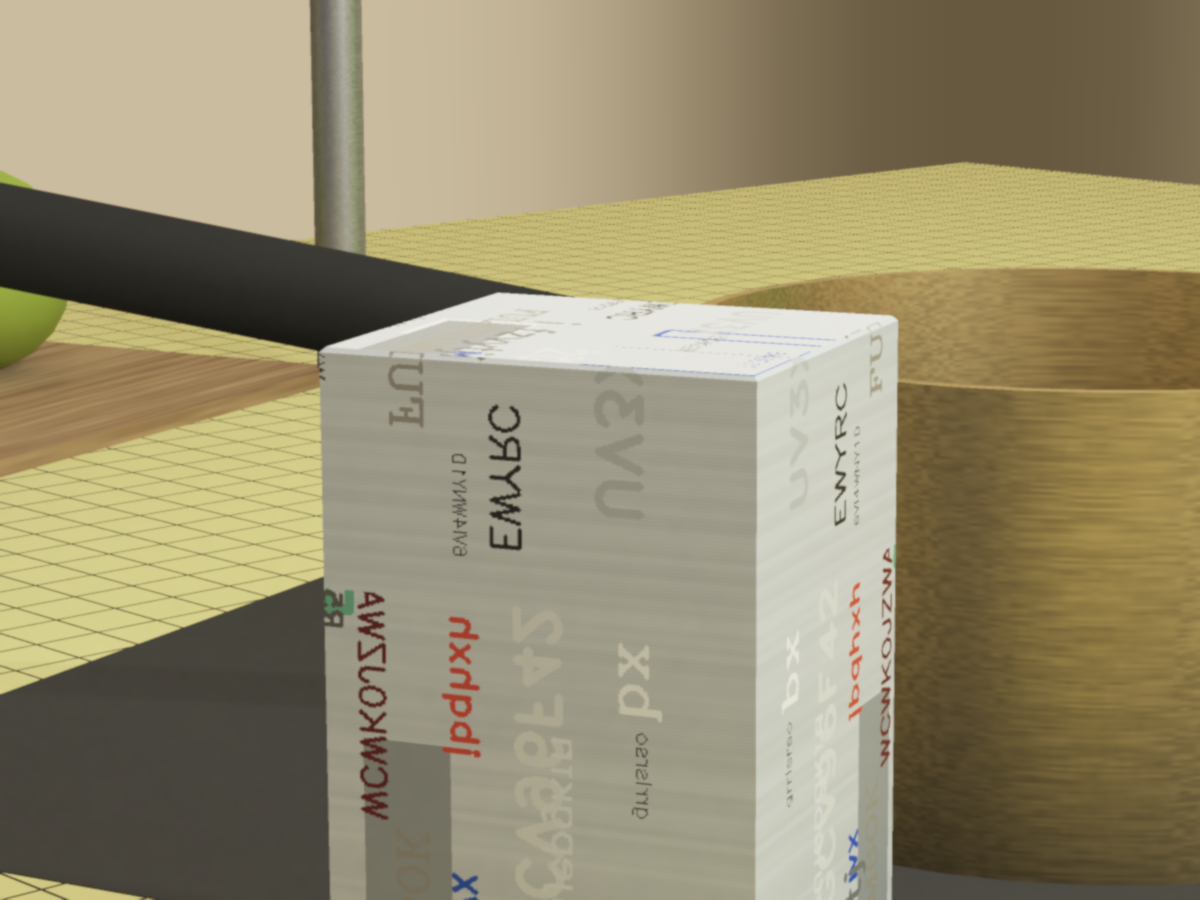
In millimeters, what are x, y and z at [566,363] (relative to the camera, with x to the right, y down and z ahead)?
(-5, -13, 527)

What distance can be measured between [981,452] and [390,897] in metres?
0.155

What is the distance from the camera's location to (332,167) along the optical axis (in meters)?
1.199

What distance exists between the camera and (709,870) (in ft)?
1.745

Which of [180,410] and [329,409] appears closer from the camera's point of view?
[329,409]

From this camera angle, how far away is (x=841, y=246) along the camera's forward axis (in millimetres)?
1573

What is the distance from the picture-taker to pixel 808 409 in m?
0.536

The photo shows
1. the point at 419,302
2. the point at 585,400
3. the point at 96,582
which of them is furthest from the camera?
the point at 96,582

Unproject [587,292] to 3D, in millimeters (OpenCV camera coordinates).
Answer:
(-5, -65, 1434)

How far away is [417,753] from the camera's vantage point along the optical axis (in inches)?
21.62

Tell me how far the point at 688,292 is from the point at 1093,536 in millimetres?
796

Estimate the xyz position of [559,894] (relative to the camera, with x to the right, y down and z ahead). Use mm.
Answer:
(-6, 70, 543)

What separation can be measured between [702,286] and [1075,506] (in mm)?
812

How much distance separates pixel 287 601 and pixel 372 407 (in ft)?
1.162

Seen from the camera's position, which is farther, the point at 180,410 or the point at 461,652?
the point at 180,410

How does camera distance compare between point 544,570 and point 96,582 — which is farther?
point 96,582

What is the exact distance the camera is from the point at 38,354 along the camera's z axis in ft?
4.104

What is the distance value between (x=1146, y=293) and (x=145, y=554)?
0.298 meters

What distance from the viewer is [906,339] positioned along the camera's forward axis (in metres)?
0.797

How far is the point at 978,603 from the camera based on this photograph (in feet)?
2.135

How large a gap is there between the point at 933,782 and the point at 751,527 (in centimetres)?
15.7

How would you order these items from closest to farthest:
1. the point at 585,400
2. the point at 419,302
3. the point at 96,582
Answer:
1. the point at 585,400
2. the point at 419,302
3. the point at 96,582

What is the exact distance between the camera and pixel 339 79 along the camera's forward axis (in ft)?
3.916
